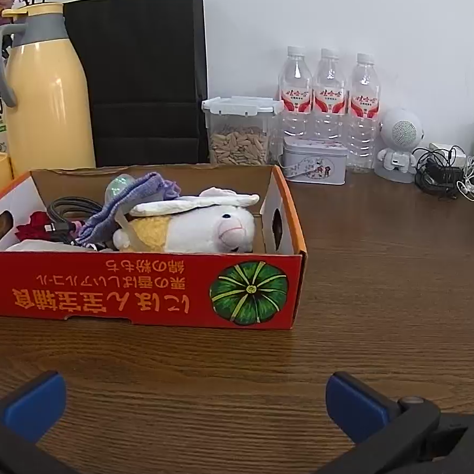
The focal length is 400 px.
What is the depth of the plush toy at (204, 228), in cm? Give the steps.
Actual span ≈ 10.3 cm
Endpoints: (130, 228), (255, 228)
Span in pixels = 255 − 130 = 125 px
Distance from the camera = focal length × actual span / span in pixels = 400 × 10.3 / 125 = 33.0 cm
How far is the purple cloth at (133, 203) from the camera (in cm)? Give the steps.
Actual span ≈ 9.7 cm
Endpoints: (76, 241), (168, 181)
Span in pixels = √((168 − 76)² + (241 − 181)²) = 110 px
Distance from the camera = focal length × actual span / span in pixels = 400 × 9.7 / 110 = 35.3 cm
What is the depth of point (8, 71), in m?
0.495
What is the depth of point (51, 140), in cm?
55.1
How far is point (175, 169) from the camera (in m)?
0.485
